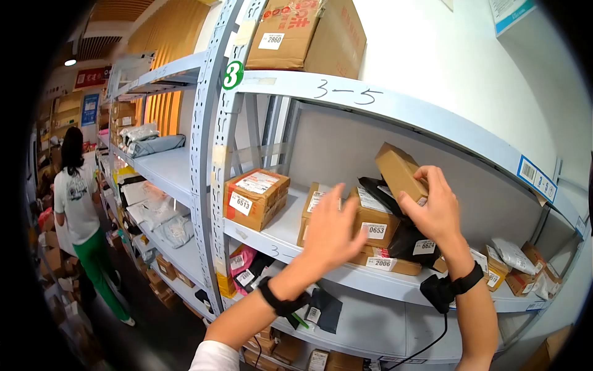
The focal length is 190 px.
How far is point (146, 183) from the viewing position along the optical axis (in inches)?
43.02

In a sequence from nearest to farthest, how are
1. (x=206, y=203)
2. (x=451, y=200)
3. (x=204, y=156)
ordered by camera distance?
(x=451, y=200), (x=204, y=156), (x=206, y=203)

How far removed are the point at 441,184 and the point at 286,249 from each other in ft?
1.124

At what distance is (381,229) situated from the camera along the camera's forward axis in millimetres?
402

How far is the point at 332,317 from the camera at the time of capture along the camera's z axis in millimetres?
576

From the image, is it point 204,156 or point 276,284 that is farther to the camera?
point 204,156

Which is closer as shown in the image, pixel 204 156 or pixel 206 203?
pixel 204 156

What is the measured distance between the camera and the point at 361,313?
635mm

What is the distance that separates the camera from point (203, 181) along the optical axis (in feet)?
1.534

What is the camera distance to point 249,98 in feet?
1.422

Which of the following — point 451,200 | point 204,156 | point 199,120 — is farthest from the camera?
point 204,156

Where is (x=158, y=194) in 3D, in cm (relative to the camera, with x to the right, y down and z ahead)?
(-126.0, 0.7, 113.9)

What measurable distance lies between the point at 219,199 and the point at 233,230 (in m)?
0.088

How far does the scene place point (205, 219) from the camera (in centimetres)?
51.6

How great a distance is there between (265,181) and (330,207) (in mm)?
230

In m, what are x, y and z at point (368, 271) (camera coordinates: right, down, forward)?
(0.116, 0.172, 0.386)

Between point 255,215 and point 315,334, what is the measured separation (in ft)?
1.523

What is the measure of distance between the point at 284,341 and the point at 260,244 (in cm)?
62.7

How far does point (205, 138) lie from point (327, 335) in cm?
72.3

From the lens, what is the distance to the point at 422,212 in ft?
0.818

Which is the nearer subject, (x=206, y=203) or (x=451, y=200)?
(x=451, y=200)

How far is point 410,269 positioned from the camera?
38.2 centimetres

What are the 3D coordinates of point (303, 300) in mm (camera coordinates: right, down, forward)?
(-24, 199, 314)
